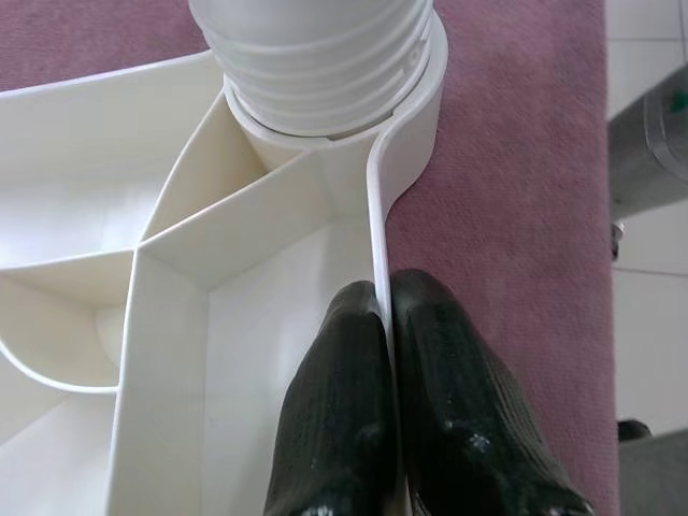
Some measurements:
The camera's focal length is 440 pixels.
- sensor-to-spot at (370, 162) distance (inches): 4.2
- sensor-to-spot at (425, 323) distance (inches): 2.7
- sensor-to-spot at (228, 337) distance (inches): 5.7
- sensor-to-spot at (511, 211) distance (inches): 5.2
- sensor-to-spot at (120, 214) distance (inches): 7.2
- sensor-to-spot at (449, 331) distance (inches): 2.6
